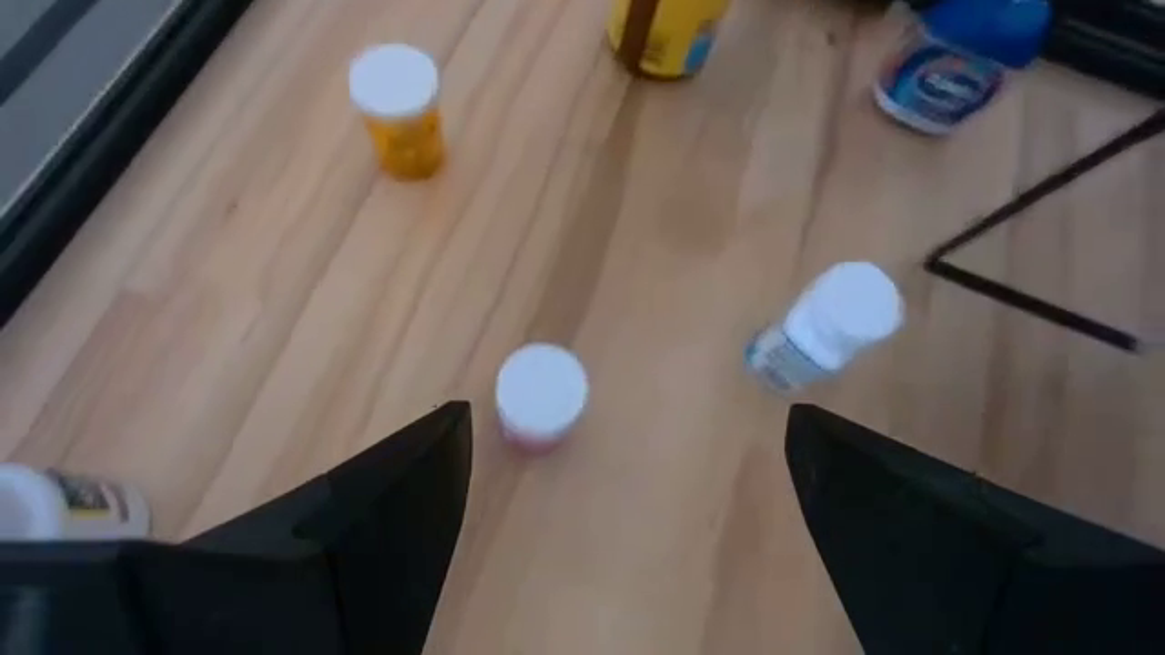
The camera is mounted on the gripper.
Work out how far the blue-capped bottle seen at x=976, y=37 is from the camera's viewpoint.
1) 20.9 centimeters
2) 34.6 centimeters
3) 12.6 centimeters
2
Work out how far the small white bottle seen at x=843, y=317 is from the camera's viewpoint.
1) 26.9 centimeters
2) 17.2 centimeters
1
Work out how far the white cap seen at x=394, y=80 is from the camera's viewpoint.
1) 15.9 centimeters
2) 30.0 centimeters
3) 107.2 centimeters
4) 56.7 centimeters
2
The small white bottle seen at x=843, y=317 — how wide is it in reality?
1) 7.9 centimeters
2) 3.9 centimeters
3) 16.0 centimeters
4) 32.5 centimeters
2
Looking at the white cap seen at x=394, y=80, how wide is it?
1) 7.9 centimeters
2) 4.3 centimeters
2
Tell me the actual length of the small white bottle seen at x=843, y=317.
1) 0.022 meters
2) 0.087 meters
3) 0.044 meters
2
